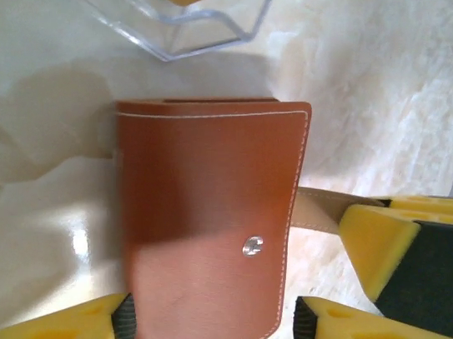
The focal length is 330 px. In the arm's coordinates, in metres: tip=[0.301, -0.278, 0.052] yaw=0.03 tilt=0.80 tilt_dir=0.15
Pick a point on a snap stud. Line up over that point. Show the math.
Snap stud: at (253, 246)
Spot straight below the gripper: (177, 285)
Offset right in the picture: about 0.033 m
Offset up in the picture: about 0.003 m
Picture right, in the arm's axes = (cos(yaw), sin(yaw)) = (cos(0.03), sin(0.03)) = (1.000, 0.030)
Picture up, in the arm's axes = (-sin(yaw), cos(yaw)) = (-0.030, 1.000)
Move = offset right * picture right + offset up * picture up = 0.033 * (1.000, 0.030) + 0.003 * (-0.030, 1.000) = (0.033, 0.004) m
New position = tip + move = (0.301, -0.278) + (0.033, 0.004) = (0.334, -0.274) m
Length of the move = sqrt(0.033^2 + 0.004^2) = 0.033 m
Lined up already (within 0.02 m)? 0.033 >= 0.02, so no
